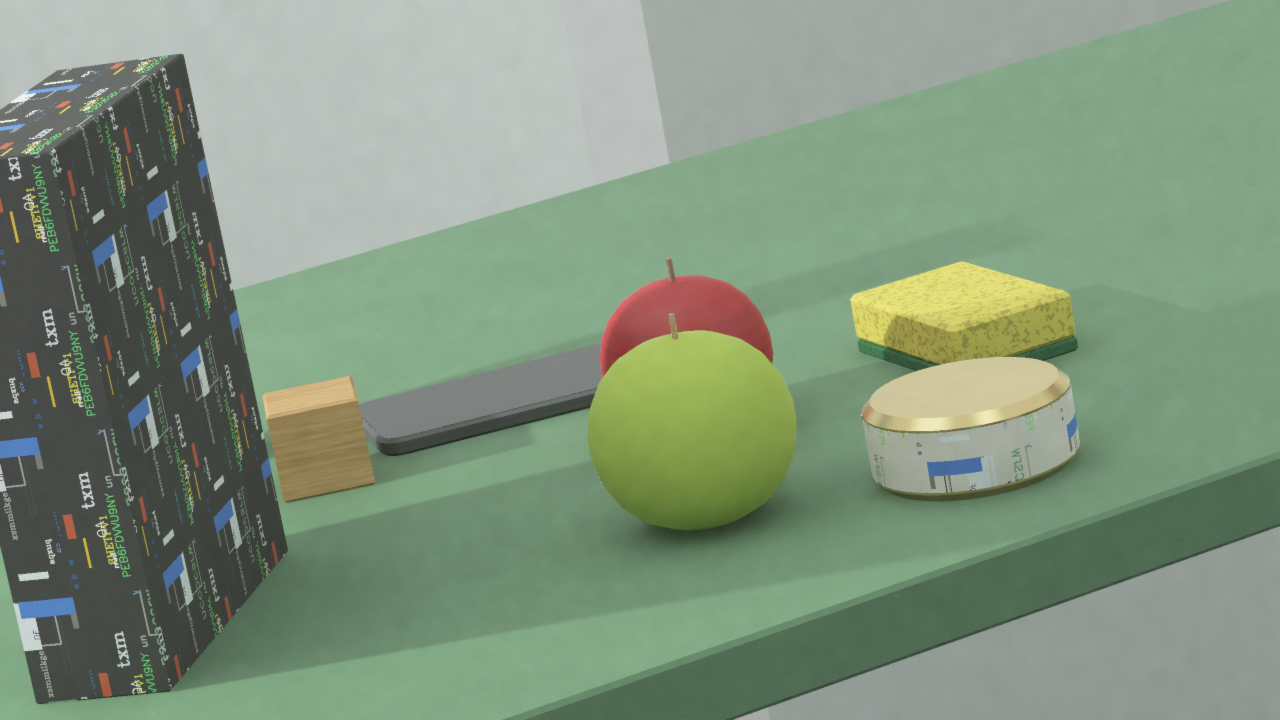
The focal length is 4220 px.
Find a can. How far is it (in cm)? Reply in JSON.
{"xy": [971, 429], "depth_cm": 166.2}
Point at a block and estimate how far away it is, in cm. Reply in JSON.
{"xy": [318, 439], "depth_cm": 183.3}
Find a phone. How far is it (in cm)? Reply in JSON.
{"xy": [483, 402], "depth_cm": 190.8}
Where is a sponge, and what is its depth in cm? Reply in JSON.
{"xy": [963, 318], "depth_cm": 183.0}
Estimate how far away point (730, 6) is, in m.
3.384
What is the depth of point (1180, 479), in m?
1.652
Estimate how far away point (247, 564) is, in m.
1.719
